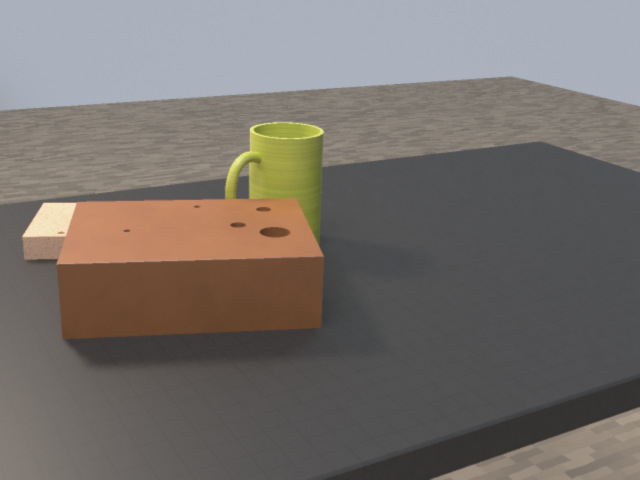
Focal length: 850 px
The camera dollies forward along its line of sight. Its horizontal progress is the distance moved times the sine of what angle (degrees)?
70

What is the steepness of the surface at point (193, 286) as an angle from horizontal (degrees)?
90

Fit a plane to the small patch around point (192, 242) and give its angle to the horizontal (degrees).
0

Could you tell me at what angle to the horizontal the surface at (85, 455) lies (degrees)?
0

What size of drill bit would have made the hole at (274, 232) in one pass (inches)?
1.0

